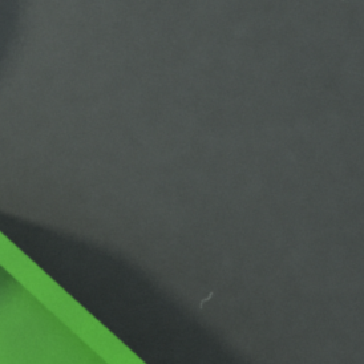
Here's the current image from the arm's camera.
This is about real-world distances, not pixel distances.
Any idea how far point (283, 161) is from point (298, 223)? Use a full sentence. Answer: The segment joining point (283, 161) and point (298, 223) has a length of 2.3 centimeters.
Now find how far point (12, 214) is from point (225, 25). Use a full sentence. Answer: The estimated distance from point (12, 214) to point (225, 25) is 10.3 centimeters.
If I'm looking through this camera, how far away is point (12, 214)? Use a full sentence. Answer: In camera coordinates, point (12, 214) has a depth of 23.6 centimeters.
